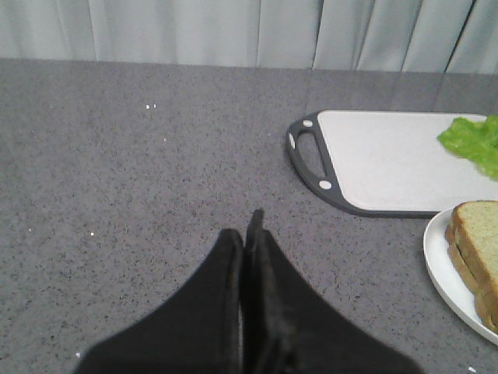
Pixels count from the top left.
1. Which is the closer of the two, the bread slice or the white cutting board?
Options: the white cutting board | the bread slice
the bread slice
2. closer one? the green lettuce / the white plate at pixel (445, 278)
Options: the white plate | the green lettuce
the white plate
